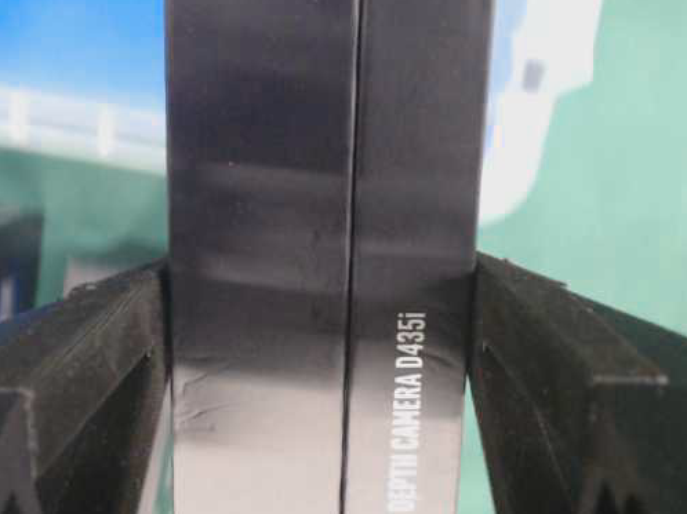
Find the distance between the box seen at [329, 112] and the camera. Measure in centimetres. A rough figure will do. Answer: About 13 cm from the camera.
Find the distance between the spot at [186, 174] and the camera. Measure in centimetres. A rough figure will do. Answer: About 13 cm from the camera.
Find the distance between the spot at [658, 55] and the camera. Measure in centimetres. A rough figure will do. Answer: About 45 cm from the camera.
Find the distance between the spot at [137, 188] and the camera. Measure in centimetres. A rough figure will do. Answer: About 46 cm from the camera.
